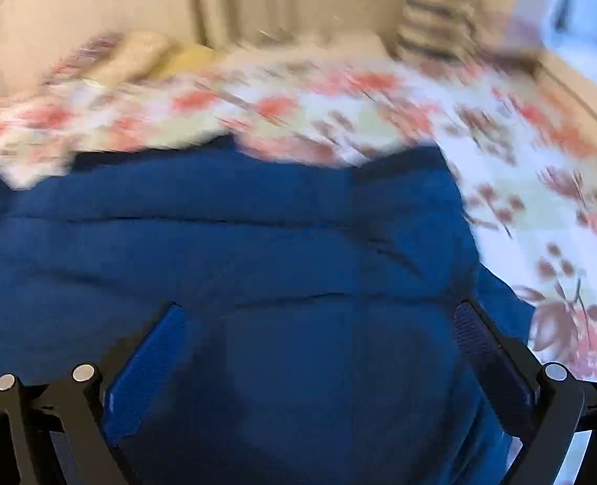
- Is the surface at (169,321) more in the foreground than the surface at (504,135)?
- Yes
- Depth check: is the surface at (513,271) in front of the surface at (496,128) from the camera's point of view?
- Yes
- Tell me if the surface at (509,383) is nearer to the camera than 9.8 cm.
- Yes
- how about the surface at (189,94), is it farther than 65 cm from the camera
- No
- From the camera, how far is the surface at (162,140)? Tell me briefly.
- The depth at the surface at (162,140) is 33.8 cm.
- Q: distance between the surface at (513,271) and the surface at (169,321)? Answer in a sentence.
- From the surface at (513,271) to the surface at (169,321) it is 21.3 cm.
